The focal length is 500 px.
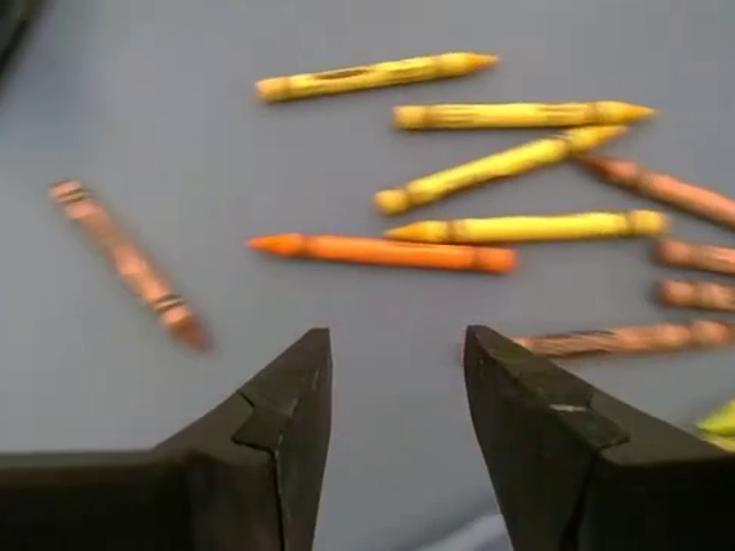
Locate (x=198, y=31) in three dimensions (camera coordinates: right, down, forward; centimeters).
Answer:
(-7.4, -10.7, 21.4)

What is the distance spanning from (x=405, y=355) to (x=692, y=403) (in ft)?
0.302

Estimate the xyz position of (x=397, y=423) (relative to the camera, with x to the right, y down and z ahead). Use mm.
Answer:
(10, 49, 165)

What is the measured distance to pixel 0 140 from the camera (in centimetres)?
20.7

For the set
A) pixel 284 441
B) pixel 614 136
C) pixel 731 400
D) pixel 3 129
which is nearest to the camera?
pixel 284 441

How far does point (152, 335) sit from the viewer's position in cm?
17.9

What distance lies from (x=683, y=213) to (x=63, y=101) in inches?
9.89

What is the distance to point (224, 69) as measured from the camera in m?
0.207

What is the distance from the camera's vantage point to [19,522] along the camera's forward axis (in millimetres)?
35

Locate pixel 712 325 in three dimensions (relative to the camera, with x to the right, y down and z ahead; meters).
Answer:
(0.110, 0.016, 0.162)

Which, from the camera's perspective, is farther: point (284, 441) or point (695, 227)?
point (695, 227)

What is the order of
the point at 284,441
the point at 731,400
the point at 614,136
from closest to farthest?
the point at 284,441
the point at 731,400
the point at 614,136

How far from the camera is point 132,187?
0.196 m

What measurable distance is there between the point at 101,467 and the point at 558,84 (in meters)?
0.204

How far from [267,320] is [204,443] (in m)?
0.119

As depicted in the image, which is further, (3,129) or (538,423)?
(3,129)

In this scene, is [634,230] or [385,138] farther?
[385,138]

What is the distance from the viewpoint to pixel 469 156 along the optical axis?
0.188m

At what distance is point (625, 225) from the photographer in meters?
0.171

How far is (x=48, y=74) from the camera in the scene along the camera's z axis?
0.214 meters

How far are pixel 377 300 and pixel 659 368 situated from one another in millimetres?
95

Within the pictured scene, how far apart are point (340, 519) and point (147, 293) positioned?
0.103m

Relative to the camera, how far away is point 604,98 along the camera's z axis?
0.191 metres
